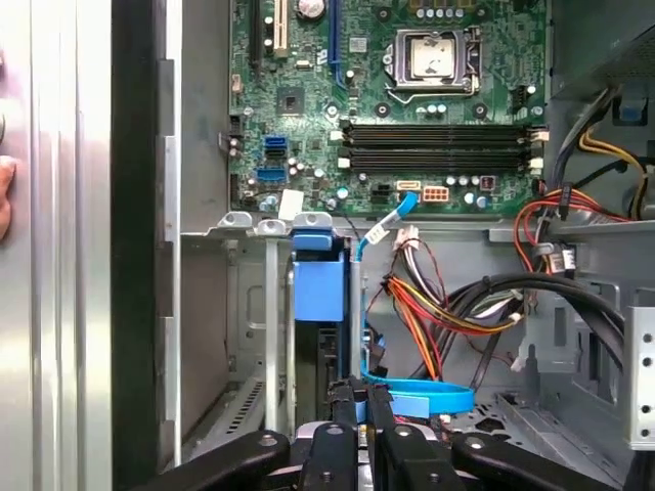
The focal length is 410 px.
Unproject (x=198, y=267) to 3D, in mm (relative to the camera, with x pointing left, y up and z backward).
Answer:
(85, -11, -267)

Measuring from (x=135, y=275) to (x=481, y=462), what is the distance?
145 mm

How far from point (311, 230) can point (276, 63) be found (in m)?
0.20

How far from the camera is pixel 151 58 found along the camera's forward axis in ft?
0.55

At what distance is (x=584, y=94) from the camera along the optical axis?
0.31m

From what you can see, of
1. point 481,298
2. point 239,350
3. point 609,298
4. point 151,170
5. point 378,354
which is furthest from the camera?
point 239,350

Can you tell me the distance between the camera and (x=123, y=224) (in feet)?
0.56

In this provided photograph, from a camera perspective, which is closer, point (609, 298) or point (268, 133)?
point (609, 298)

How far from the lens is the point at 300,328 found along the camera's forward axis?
186 millimetres

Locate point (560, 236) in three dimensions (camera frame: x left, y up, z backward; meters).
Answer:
(-0.161, 0.009, -0.277)

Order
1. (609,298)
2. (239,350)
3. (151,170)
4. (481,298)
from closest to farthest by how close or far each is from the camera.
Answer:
(151,170)
(609,298)
(481,298)
(239,350)

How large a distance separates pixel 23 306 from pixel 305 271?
12.56 inches

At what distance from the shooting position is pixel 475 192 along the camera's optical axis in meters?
0.31

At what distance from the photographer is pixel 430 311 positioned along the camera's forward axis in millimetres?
271

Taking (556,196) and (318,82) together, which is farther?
(318,82)

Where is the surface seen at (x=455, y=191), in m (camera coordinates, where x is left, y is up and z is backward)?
(-0.099, 0.045, -0.311)

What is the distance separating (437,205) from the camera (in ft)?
1.03

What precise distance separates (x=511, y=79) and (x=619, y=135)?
0.10 m

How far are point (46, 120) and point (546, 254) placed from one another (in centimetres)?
42.4

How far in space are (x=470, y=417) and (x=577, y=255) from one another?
138 millimetres

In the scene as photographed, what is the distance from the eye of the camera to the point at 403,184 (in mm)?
310

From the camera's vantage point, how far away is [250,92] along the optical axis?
321mm
